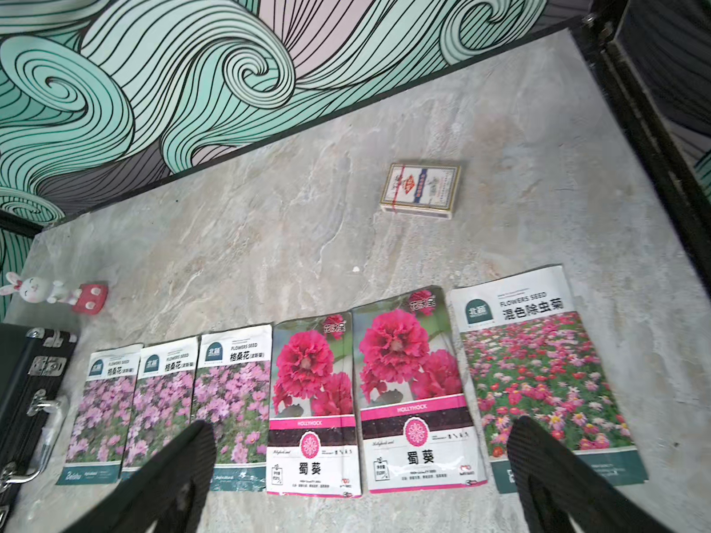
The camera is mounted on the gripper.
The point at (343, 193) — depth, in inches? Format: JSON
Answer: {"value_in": 16.7}
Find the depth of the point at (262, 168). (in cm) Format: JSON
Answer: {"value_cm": 50.0}
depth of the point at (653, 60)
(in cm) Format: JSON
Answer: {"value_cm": 33.2}
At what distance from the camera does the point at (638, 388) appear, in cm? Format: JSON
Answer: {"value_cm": 25.4}
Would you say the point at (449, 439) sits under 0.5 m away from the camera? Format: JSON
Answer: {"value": true}
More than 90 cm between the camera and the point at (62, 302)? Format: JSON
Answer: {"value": false}
